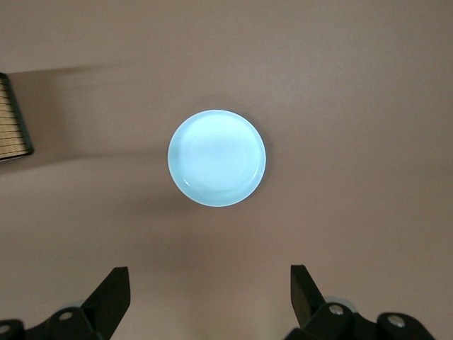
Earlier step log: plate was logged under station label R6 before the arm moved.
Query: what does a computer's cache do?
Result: It keeps frequently used data close at hand so it can be accessed faster.
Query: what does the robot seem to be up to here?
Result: The open gripper is over a table, possibly to pick up or place something, but the exact task isn't clear.
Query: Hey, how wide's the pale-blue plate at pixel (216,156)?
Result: 18.4 centimeters.
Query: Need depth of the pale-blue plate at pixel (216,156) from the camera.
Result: 52.4 centimeters.
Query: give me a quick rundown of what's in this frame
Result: A light blue round plate sits on a plain brownish surface, with two black gripper fingers at the bottom and part of a dark-edged, ribbed tan object at the left edge.
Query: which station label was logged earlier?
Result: Station R6
